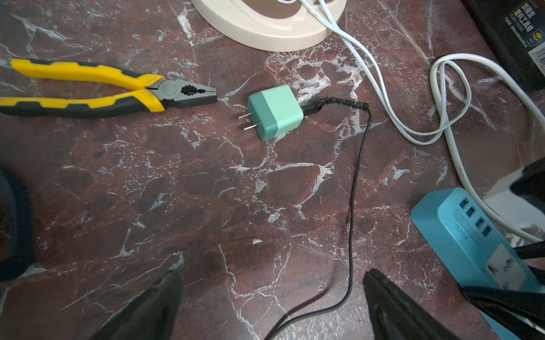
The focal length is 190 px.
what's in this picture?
A reddish-brown marbled surface with yellow and black pliers, a mint-green plug-in charger on a black cable, a white cord, a teal power strip and part of a round cream base.

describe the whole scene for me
Looking down on a reddish-brown marbled surface with white veins, there are yellow and black pliers on the left and a mint-green charger with a black cable near the middle. A white cord loops across the upper right, with a teal power strip below it and a dark item with printed lettering in the corner. A round cream base is cut off at the top, and dark gripper parts show along the bottom.

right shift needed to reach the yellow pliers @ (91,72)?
No

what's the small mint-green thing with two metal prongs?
a plug-in charger

